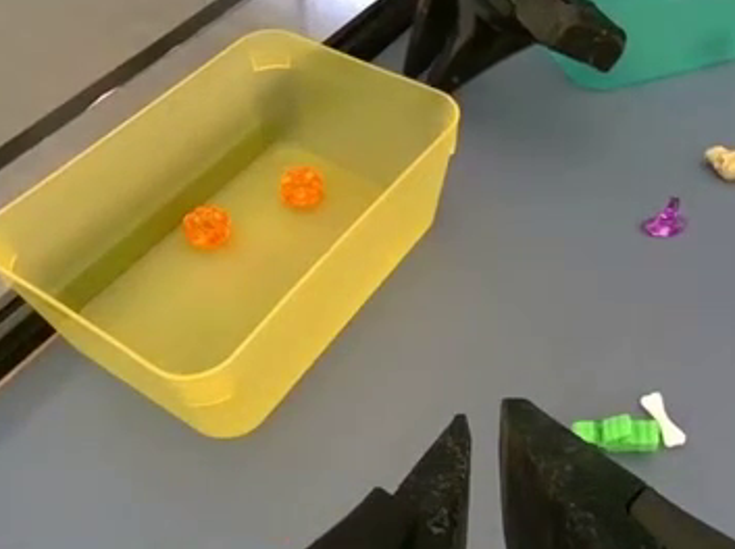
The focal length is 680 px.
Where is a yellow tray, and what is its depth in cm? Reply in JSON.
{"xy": [205, 323], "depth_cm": 31.9}
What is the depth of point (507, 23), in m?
0.363
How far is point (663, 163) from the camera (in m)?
0.389
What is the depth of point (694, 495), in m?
0.272
